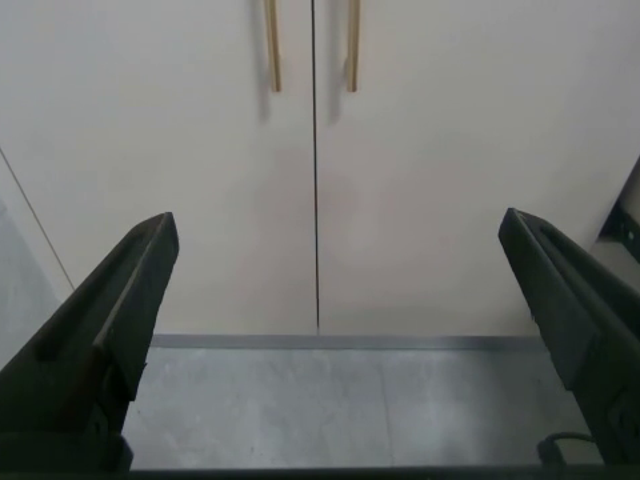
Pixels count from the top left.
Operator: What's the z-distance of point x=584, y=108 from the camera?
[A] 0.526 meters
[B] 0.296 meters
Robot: A
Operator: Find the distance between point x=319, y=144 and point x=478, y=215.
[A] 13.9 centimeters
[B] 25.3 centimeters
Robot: B
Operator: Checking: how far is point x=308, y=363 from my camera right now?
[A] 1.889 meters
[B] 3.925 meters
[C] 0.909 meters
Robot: C
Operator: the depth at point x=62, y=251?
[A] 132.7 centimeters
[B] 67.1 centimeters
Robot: B
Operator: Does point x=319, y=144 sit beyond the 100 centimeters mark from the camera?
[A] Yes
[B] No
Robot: B
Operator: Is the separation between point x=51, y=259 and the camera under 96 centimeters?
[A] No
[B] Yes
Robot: B
